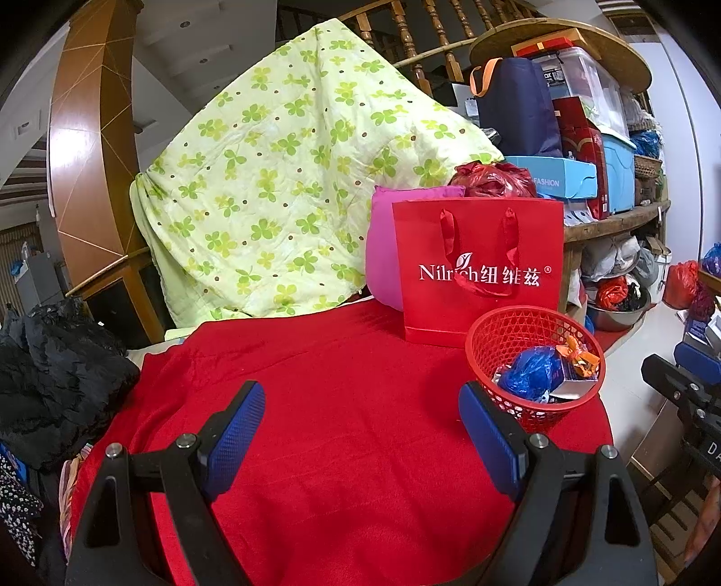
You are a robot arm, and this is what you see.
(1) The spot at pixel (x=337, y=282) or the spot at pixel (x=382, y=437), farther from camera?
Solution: The spot at pixel (x=337, y=282).
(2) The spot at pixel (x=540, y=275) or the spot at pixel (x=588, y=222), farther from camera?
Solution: The spot at pixel (x=588, y=222).
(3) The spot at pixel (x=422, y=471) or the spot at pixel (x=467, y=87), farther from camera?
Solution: The spot at pixel (x=467, y=87).
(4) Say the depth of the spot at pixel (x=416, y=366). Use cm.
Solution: Around 59.8 cm.
